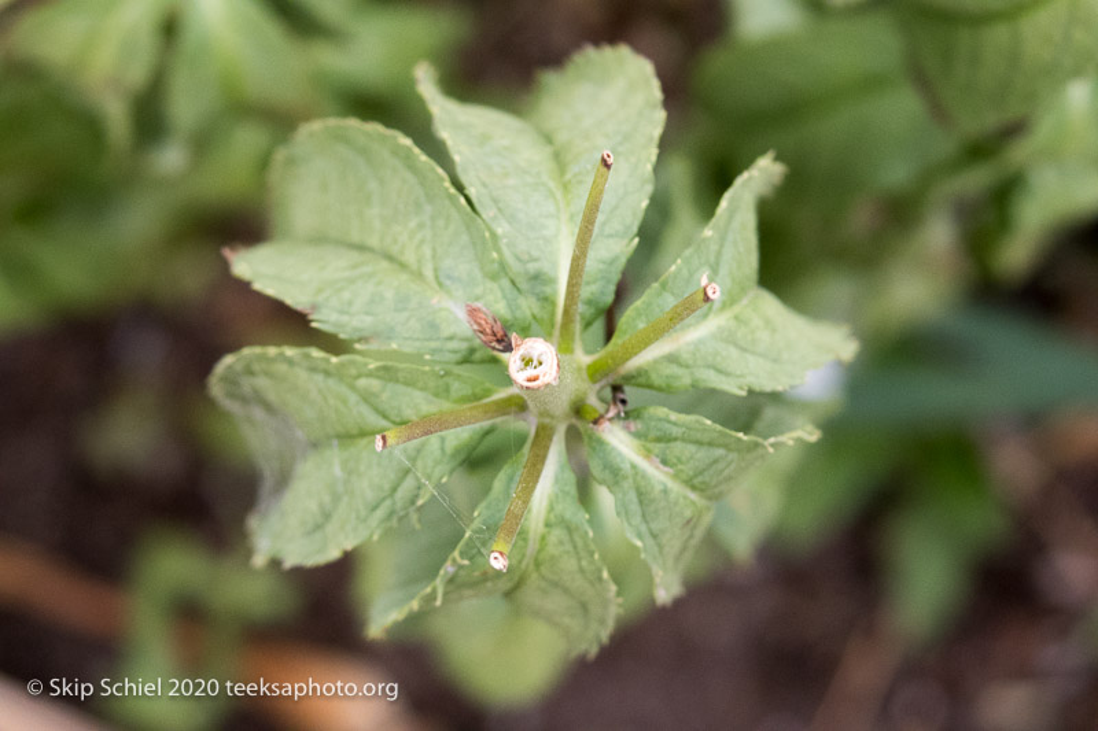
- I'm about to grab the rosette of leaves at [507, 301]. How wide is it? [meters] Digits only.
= 0.10
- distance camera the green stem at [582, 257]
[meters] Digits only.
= 0.23
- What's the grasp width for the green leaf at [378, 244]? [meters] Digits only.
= 0.03
